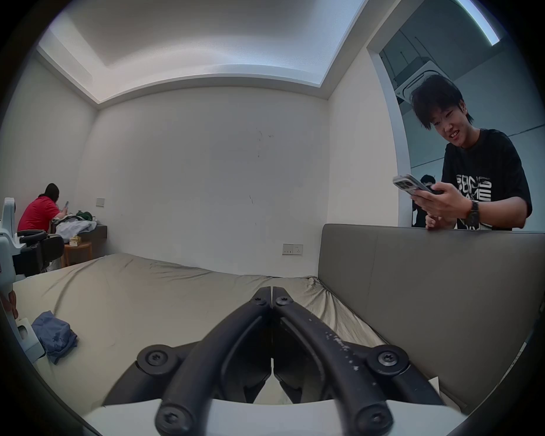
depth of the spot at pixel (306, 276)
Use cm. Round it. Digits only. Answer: 144
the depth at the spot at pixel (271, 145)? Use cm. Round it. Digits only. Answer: 143
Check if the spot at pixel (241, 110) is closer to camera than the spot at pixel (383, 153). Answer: no
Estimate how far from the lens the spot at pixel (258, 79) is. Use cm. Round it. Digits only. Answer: 130
